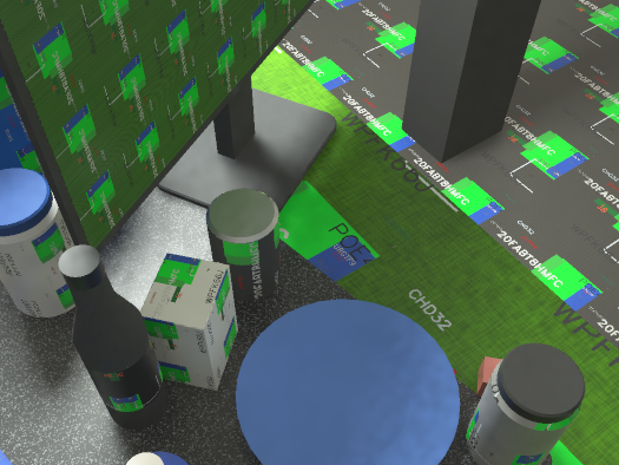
distance from camera to the jar seen at (525, 410)? Answer in cm. Return JSON.
=> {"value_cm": 53.7}
distance from camera to the box seen at (191, 320)? Answer in cm. Return JSON.
=> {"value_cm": 60.7}
distance from camera to the surface at (90, 236)? Answer in cm. Return JSON.
=> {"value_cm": 63.1}
distance from camera to the surface at (258, 233)? Answer in cm. Return JSON.
=> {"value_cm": 68.1}
